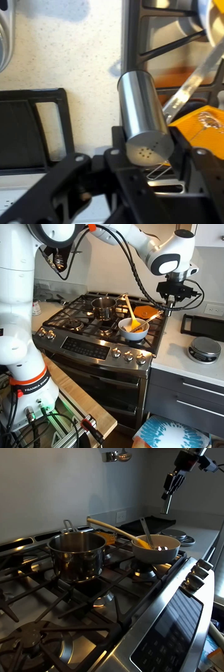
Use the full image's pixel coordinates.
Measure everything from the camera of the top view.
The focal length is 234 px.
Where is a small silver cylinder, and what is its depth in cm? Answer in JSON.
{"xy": [138, 105], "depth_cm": 16.2}
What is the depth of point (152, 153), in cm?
14.9
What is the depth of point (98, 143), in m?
0.542
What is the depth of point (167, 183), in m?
0.607
